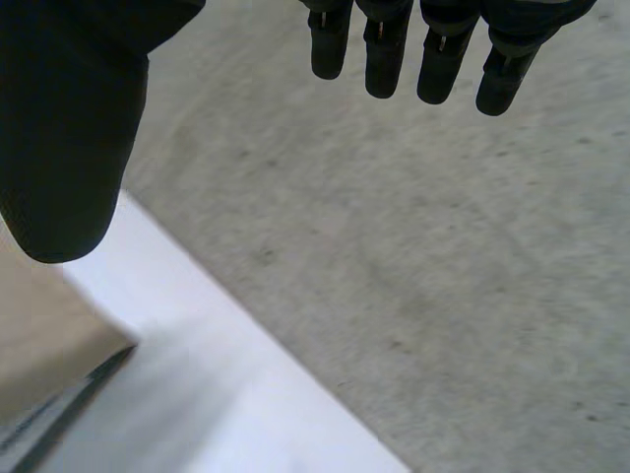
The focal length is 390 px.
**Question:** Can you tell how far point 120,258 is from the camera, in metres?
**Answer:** 0.42 m.

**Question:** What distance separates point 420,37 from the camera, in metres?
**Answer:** 0.47 m.

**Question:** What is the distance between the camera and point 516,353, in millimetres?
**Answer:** 461 mm.

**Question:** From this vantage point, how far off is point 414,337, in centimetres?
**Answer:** 48 cm.

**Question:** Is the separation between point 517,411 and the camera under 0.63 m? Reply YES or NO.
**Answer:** YES.

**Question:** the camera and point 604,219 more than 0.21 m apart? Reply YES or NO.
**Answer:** YES.

